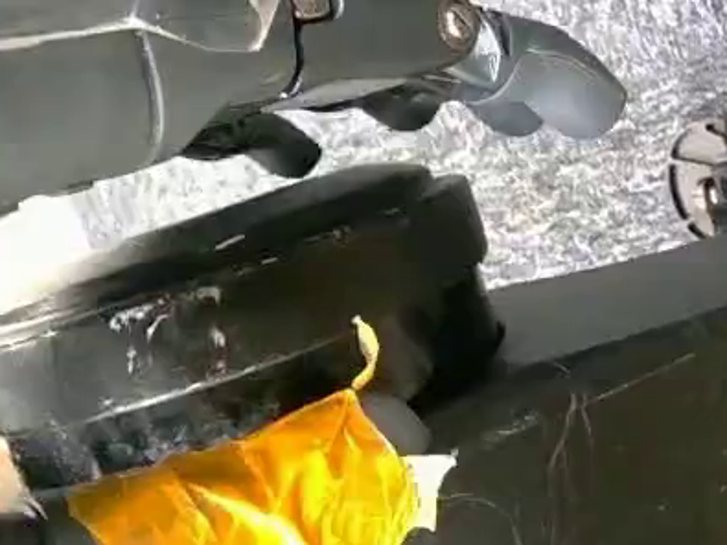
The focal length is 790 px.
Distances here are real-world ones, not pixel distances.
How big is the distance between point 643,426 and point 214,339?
7.3 cm

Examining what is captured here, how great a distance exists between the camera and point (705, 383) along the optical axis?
0.136 m

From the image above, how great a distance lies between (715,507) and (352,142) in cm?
63.7

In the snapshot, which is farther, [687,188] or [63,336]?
[687,188]

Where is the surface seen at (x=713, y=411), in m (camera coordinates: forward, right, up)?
(0.136, 0.063, -0.025)

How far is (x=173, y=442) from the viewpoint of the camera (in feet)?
0.396

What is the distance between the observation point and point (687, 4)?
1.683ft

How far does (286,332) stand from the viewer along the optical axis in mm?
120

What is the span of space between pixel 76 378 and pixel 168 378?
14mm

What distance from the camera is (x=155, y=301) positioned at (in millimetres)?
116

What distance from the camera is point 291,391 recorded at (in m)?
0.122

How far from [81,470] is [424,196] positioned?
7.1cm

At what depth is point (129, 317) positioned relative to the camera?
116 millimetres

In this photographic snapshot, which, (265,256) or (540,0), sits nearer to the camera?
(265,256)

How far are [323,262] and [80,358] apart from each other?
3.8 centimetres

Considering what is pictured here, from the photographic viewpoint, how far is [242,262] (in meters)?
0.119

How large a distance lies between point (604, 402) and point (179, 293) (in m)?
0.071

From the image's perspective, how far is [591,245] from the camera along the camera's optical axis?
0.612 meters

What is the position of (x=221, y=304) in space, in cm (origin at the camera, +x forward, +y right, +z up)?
(11.7, -2.0, -0.5)

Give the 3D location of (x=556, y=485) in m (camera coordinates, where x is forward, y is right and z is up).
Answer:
(0.127, 0.032, -0.035)
